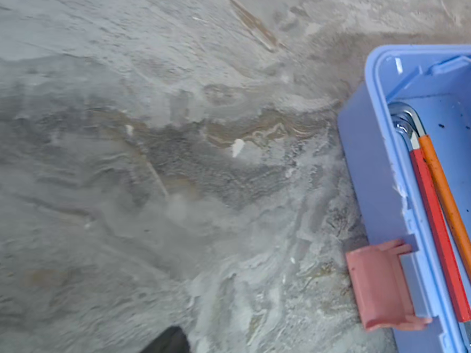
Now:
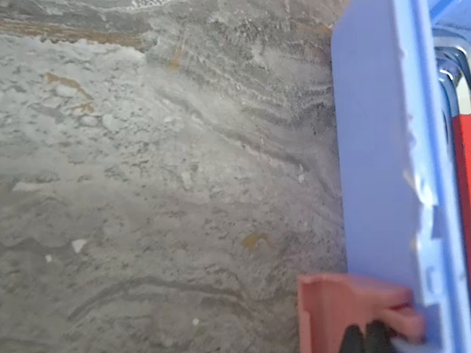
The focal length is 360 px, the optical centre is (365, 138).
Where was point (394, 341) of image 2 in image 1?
on the gripper
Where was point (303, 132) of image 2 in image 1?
[91, 192]
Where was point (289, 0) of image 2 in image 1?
[86, 96]
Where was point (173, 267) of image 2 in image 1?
out of view
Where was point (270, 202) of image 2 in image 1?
[56, 246]
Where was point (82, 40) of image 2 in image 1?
out of view
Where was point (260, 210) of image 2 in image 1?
[46, 253]
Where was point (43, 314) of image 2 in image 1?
out of view
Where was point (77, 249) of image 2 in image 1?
out of view
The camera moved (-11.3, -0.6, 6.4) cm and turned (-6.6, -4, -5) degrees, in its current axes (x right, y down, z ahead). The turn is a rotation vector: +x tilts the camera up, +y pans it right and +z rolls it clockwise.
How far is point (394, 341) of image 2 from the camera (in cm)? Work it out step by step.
Same point in image 1: it moves with the camera, so can't triangulate
Estimated depth ≈ 8.4 cm
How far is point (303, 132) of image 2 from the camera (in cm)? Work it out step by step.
Same point in image 1: (91, 192)
Lens distortion: small
With the camera's turn undone = (91, 192) rotated by (6.6, 4, 5) degrees = (129, 127)
Parallax in x = 129 - 303 = -174 px
Pixels from centre = 129 - 365 = -236 px
Depth = (focal length · move right - pixels from centre · move ahead) / parallax = (360 · (-11.3) - (-236) · 6.4) / (-174) = (-4068 - (-1510.4)) / (-174) = -2557.6 / (-174) = 14.7 cm
